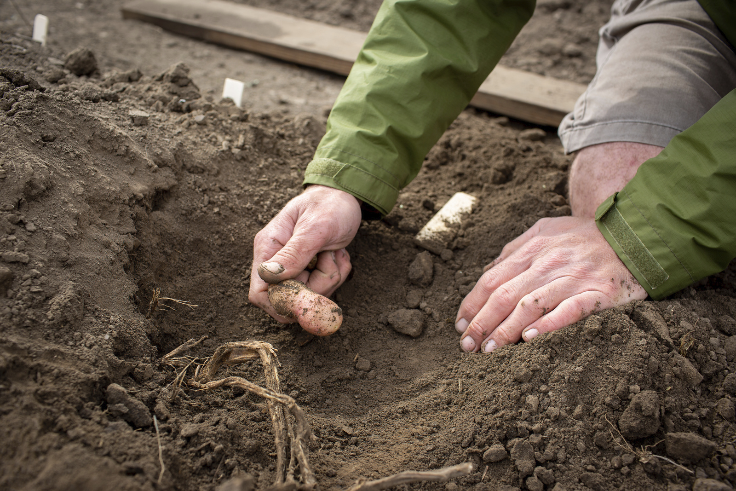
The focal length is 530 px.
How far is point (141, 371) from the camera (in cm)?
43.7
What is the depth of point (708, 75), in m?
0.63
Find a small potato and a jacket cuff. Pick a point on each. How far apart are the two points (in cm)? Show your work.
Small potato: at (305, 307), depth ≈ 49.5 cm
Jacket cuff: at (641, 247), depth ≈ 49.5 cm
Gap in the image plane ≈ 31.8 cm
Depth gap = 49.5 - 49.5 = 0.0 cm
Straight-line distance = √(gap in the image plane² + depth gap²) = √(31.8² + 0.0²) = 31.8 cm
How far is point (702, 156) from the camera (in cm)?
47.6
